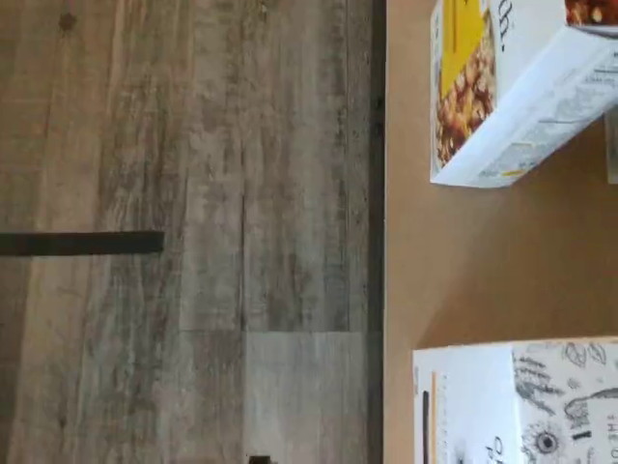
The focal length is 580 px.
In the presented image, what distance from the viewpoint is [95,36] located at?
1.660ft

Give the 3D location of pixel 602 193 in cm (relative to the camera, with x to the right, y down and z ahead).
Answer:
(20.3, -3.5, 41.7)

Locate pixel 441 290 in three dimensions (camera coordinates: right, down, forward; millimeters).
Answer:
(86, 33, 400)

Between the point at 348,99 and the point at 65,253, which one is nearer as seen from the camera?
the point at 65,253

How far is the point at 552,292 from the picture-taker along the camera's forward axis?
40.2 cm

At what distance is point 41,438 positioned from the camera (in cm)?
43.5

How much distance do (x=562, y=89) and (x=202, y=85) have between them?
324mm

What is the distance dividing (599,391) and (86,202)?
1.317 ft

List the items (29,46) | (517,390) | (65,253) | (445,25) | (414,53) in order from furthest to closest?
(29,46) → (65,253) → (414,53) → (445,25) → (517,390)

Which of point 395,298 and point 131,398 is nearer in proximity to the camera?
point 395,298

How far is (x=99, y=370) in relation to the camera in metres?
0.45

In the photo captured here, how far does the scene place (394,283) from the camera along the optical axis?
40.0cm

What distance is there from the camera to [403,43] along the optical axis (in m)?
0.44

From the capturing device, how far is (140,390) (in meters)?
0.45

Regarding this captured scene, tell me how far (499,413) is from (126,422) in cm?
31.3

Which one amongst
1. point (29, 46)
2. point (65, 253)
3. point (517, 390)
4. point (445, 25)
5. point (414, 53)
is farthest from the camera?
point (29, 46)

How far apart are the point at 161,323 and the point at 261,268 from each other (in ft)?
0.29

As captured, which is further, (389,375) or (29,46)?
(29,46)

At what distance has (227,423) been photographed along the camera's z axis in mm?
444

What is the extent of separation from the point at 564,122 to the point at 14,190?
1.349 ft

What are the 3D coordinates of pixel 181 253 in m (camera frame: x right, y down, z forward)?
(-0.110, 0.009, 0.470)

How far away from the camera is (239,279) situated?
1.534 ft
